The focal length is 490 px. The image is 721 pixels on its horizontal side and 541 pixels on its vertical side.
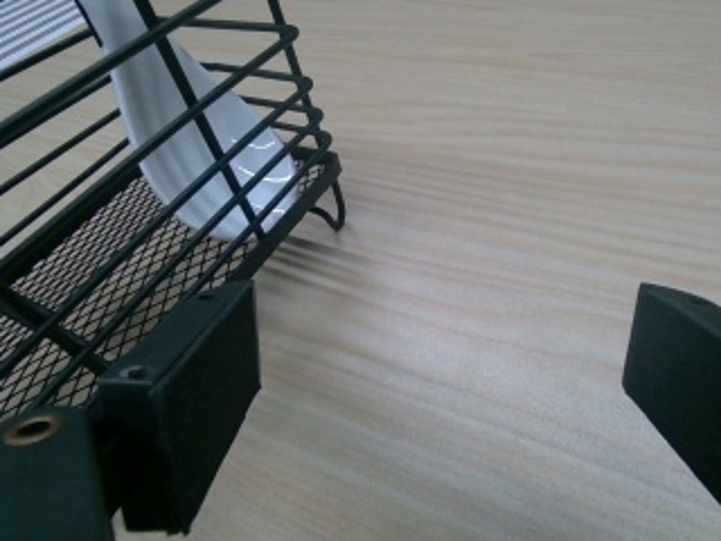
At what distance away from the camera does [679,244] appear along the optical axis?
159mm

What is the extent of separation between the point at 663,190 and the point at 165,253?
0.194 metres

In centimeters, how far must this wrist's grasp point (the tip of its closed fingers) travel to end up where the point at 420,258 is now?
6.7

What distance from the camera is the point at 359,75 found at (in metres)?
0.275

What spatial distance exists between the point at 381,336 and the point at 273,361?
0.118 feet

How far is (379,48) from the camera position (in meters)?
0.293

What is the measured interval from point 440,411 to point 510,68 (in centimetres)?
19.3

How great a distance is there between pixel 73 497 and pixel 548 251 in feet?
0.510

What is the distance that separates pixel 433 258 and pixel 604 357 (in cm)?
6.6

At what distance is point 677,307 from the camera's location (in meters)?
0.078

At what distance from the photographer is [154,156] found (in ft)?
0.476

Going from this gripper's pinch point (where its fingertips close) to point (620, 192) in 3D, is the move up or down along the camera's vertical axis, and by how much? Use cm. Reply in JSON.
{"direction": "up", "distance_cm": 3.6}

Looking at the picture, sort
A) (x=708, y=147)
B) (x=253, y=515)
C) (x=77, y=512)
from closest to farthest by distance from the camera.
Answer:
(x=77, y=512) < (x=253, y=515) < (x=708, y=147)

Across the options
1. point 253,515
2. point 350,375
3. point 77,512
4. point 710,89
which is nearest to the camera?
point 77,512

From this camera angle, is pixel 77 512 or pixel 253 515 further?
pixel 253 515

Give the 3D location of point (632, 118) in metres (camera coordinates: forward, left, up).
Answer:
(0.206, -0.119, 0.067)

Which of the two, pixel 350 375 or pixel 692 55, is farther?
pixel 692 55

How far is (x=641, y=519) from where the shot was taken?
112 mm

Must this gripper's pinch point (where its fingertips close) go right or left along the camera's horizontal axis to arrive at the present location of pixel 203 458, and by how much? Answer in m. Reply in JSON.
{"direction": "left", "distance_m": 0.039}

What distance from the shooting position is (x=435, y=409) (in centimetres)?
14.0

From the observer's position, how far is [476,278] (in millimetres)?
167

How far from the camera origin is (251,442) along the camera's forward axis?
0.474ft

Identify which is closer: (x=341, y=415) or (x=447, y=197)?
(x=341, y=415)

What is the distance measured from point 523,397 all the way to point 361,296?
6.4 centimetres

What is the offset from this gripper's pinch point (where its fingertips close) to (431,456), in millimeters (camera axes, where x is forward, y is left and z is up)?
(20, -3, -44)

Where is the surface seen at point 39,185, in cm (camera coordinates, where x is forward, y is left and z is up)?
(25.7, 16.2, 4.3)

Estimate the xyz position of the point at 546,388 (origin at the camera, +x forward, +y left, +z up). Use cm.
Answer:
(13.7, -5.3, -3.4)
